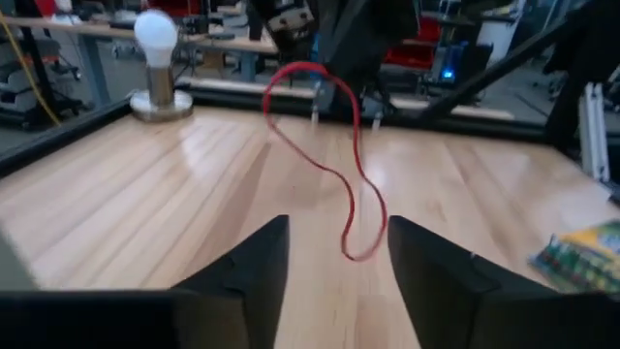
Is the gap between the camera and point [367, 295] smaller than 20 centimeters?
nope
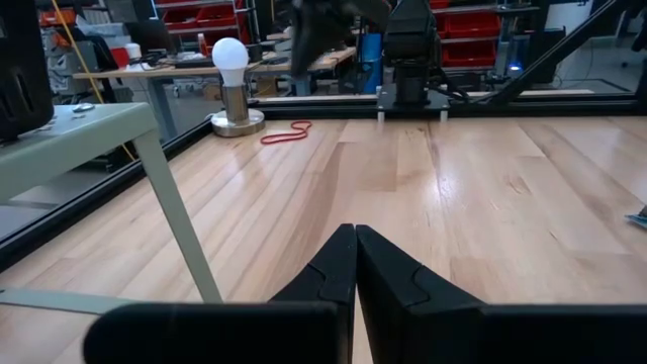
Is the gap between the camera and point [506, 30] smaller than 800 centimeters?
yep
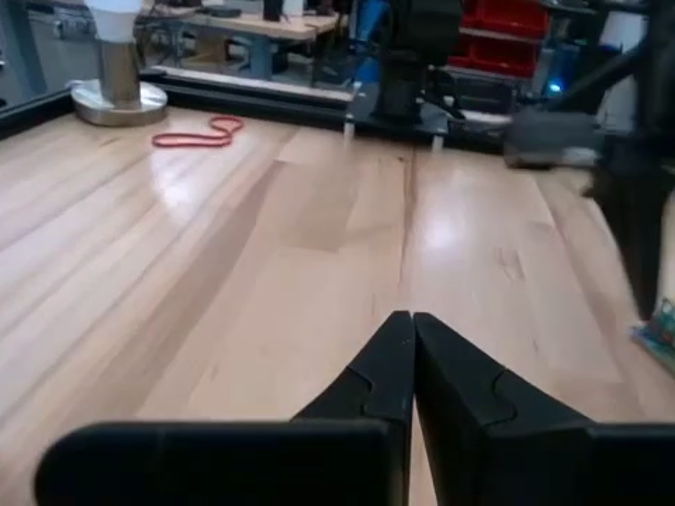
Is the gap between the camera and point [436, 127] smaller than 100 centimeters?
yep
